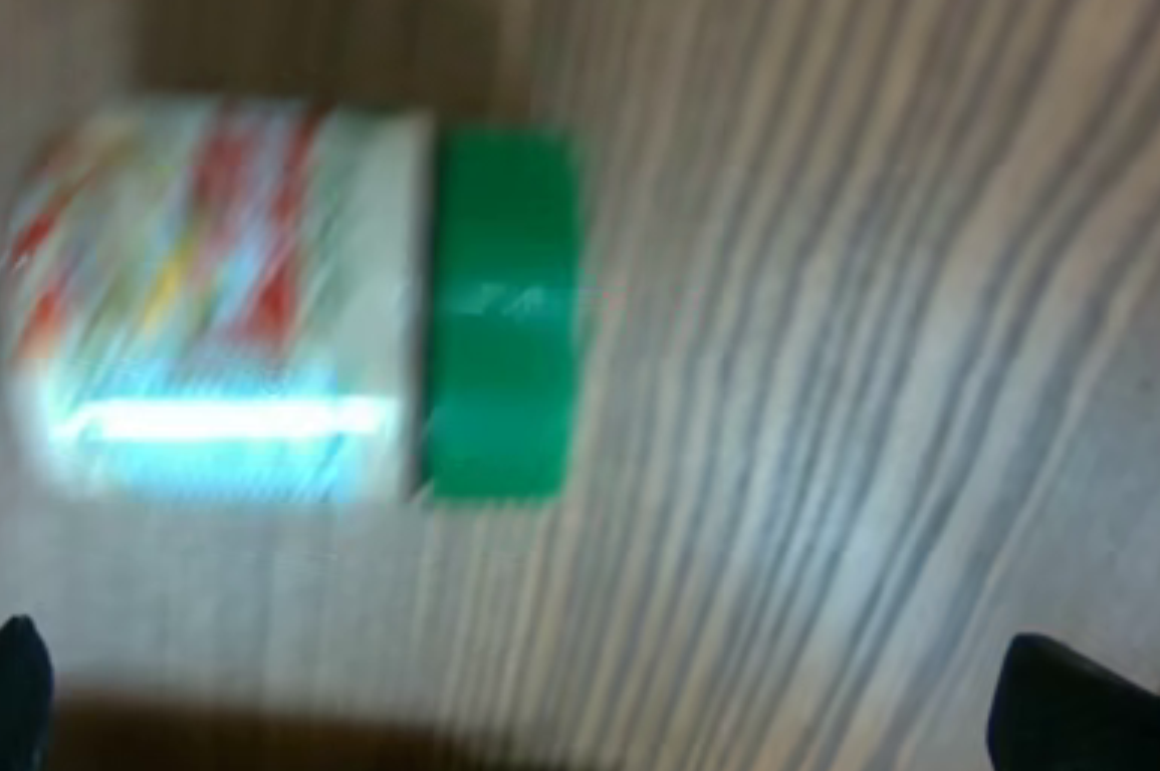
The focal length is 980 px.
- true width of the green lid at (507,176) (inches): 0.9
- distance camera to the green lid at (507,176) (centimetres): 16.2
